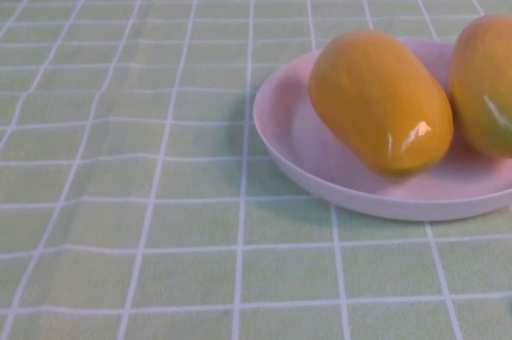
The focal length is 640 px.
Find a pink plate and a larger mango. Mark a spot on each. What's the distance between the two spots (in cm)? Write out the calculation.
Pink plate: pixel (471, 184), depth ≈ 35.5 cm
Larger mango: pixel (377, 97), depth ≈ 32.9 cm
Gap across the image ≈ 6.8 cm
Depth gap = 35.5 - 32.9 = 2.6 cm
Distance = sqrt(gap across the image^2 + depth gap^2) = sqrt(6.8^2 + 2.6^2) = 7.3 cm
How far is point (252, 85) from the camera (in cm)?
44.4
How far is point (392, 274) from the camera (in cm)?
30.4
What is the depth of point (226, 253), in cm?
31.4
